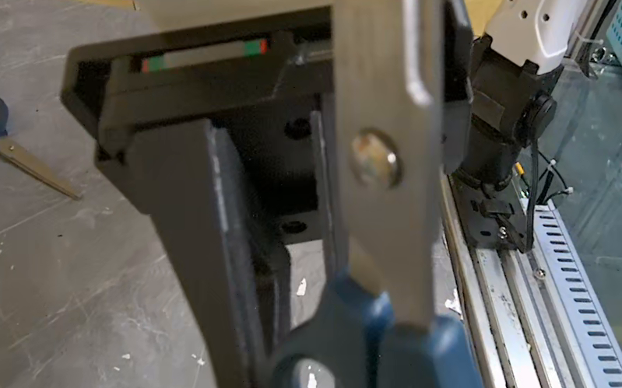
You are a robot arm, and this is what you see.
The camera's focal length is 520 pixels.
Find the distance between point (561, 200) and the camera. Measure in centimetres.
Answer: 54.5 centimetres
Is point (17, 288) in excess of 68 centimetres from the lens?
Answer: no
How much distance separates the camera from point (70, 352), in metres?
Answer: 0.380 metres
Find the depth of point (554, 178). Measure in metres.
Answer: 0.563 metres
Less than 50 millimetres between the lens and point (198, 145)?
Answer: no
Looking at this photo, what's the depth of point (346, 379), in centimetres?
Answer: 8.4 centimetres
